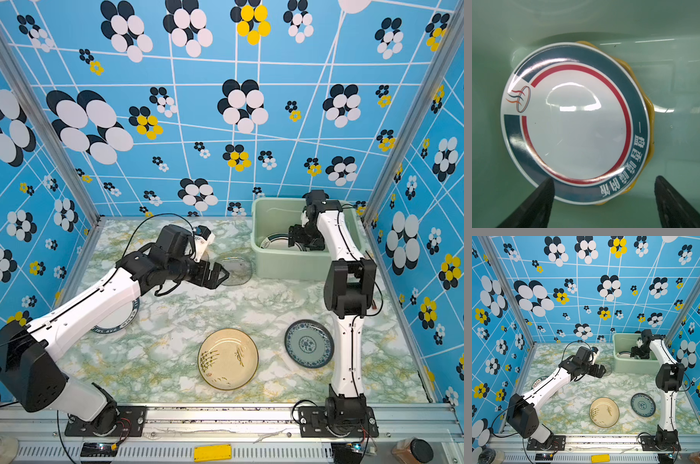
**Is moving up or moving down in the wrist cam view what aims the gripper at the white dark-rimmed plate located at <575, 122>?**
Nudge it up.

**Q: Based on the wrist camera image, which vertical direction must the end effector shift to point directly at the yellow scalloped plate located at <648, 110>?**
Go up to aim at the yellow scalloped plate located at <648, 110>.

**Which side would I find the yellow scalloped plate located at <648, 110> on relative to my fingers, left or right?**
Right, no doubt.

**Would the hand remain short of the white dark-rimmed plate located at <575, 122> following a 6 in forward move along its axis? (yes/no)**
No.

